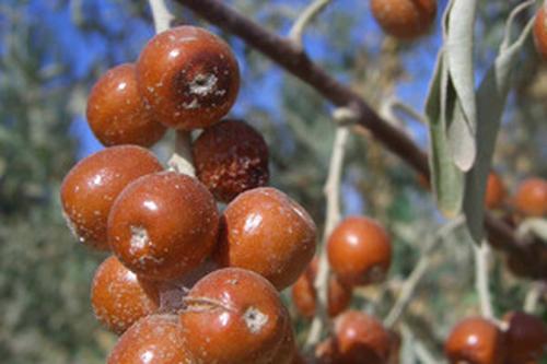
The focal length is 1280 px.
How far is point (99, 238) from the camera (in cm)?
15.6
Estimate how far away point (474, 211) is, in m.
0.18
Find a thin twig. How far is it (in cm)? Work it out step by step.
Position in the image: (328, 230)
Edge pixels: (313, 345), (341, 127)
Span in the image = sqrt((341 - 313)^2 + (345 - 127)^2) = 220 px
True span: about 3.5 cm
Depth = focal length * true span / span in the image = 1280 * 3.5 / 220 = 20.4 cm
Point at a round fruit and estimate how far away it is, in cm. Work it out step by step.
Position in the image: (163, 225)
Edge pixels: (116, 255), (211, 196)
Span in the image = sqrt((211 - 116)^2 + (255 - 196)^2) = 112 px
True span: about 1.3 cm
Depth = focal length * true span / span in the image = 1280 * 1.3 / 112 = 14.9 cm
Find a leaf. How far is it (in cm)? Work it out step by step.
Position in the image: (488, 130)
Edge pixels: (473, 237), (508, 25)
Span in the image = sqrt((508 - 473)^2 + (237 - 25)^2) = 215 px
True span: about 3.0 cm
Depth = focal length * true span / span in the image = 1280 * 3.0 / 215 = 17.9 cm
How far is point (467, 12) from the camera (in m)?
0.16
